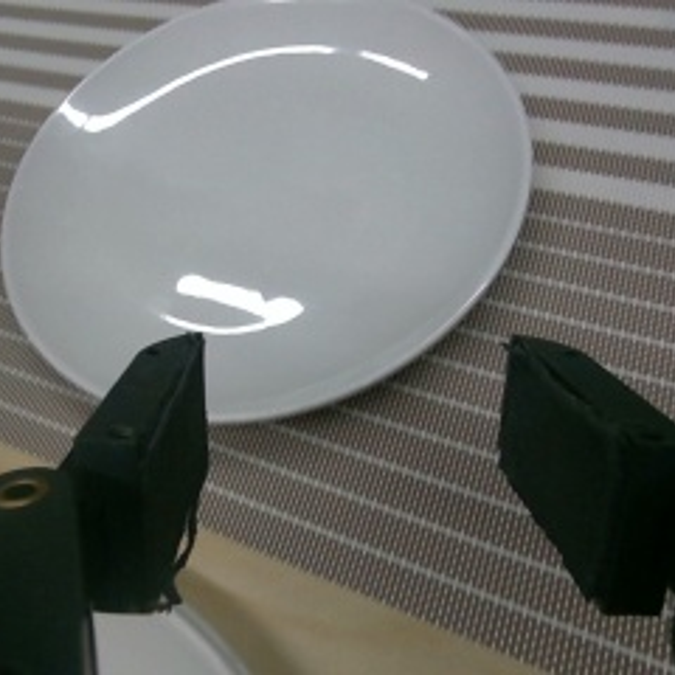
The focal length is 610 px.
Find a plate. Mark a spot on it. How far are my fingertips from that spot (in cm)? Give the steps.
Where the fingertips would meet: pixel (350, 384), depth ≈ 11.2 cm
Plate: pixel (268, 201), depth ≈ 23.7 cm
Ahead = object depth - fingertip depth = 23.7 - 11.2 = 12.5 cm
Right of the fingertips ≈ -2.2 cm
Down from the fingertips ≈ -6.2 cm
Distance = √(ahead² + right² + down²) = √(12.5² + (-2.2)² + (-6.2)²) = 14.1 cm
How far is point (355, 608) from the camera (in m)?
0.173
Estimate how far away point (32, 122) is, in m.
0.292
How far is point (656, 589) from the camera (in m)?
0.071
